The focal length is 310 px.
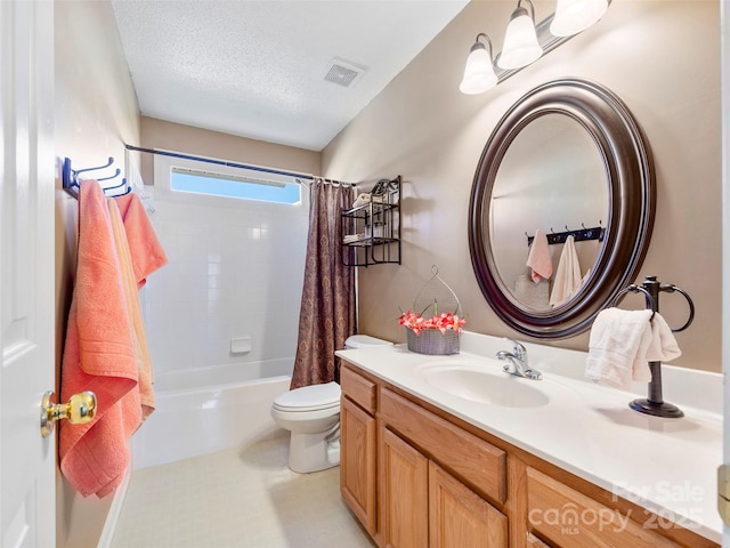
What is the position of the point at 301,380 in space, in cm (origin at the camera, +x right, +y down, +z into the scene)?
(-48, 81, 239)

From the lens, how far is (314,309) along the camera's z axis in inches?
97.7

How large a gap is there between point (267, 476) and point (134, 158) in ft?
7.87

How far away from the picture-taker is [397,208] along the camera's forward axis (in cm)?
221

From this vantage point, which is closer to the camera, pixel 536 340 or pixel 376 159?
pixel 536 340

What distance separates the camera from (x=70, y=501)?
1.02 meters

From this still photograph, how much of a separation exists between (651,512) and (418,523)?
0.78 m

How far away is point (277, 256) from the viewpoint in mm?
3312

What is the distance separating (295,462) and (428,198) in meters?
1.84

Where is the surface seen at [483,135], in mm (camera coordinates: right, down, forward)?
(587, -690, 1562)

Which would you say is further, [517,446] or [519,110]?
[519,110]

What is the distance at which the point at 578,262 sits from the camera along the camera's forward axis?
1.15m

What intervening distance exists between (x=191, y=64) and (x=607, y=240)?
103 inches

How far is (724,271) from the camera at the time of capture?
1.16ft

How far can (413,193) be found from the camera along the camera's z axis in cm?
206

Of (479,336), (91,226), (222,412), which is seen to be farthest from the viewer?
(222,412)

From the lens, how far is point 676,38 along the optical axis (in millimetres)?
925

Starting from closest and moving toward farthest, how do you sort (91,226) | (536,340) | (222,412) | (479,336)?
(91,226)
(536,340)
(479,336)
(222,412)

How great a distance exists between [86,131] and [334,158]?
2.21 meters

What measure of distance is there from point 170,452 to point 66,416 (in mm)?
1904

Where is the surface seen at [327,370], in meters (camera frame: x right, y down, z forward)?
(-0.29, 0.76, 2.49)

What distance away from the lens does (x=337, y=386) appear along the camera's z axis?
85.7 inches

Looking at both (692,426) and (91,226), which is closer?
(692,426)
